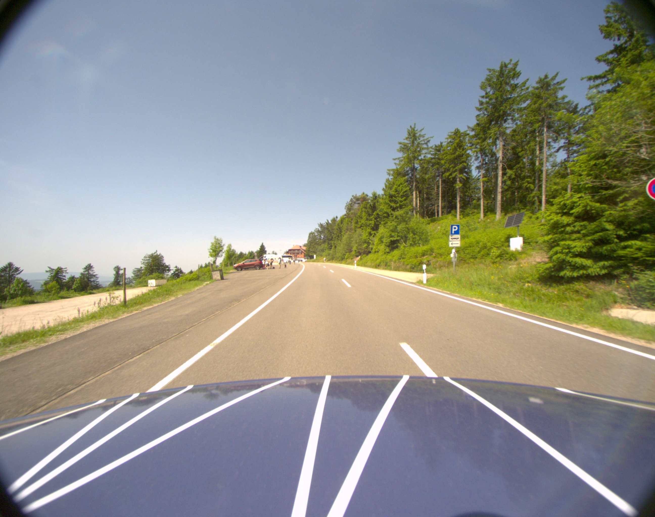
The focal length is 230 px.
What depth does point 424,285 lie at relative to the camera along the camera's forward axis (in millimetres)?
12652

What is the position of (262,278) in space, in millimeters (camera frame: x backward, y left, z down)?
(-19629, 5669, 1512)

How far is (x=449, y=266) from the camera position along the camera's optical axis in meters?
21.1

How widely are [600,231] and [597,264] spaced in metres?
1.10

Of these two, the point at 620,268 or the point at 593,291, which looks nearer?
the point at 620,268

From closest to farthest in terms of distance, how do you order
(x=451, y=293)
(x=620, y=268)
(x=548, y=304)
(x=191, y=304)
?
1. (x=620, y=268)
2. (x=548, y=304)
3. (x=191, y=304)
4. (x=451, y=293)

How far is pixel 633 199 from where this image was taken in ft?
23.3

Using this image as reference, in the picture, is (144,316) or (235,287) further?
(235,287)

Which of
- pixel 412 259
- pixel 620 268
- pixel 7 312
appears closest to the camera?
pixel 620 268

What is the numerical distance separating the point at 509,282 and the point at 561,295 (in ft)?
8.33

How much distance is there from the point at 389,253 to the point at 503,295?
25.2 metres

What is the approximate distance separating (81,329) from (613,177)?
1684 centimetres

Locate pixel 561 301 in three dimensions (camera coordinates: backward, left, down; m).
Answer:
(-7.35, -7.43, 1.28)

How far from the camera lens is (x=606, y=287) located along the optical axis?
22.2 feet

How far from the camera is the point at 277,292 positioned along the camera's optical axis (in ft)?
36.8

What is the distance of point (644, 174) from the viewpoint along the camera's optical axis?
22.1ft

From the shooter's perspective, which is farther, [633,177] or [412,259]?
[412,259]

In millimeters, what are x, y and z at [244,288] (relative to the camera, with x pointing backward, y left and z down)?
(-13461, 4934, 1629)

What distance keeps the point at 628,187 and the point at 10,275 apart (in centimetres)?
13929

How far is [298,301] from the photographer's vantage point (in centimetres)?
899

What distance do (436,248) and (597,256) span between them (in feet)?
64.5

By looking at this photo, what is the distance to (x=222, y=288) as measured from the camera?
46.0 feet

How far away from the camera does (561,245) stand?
7.57m
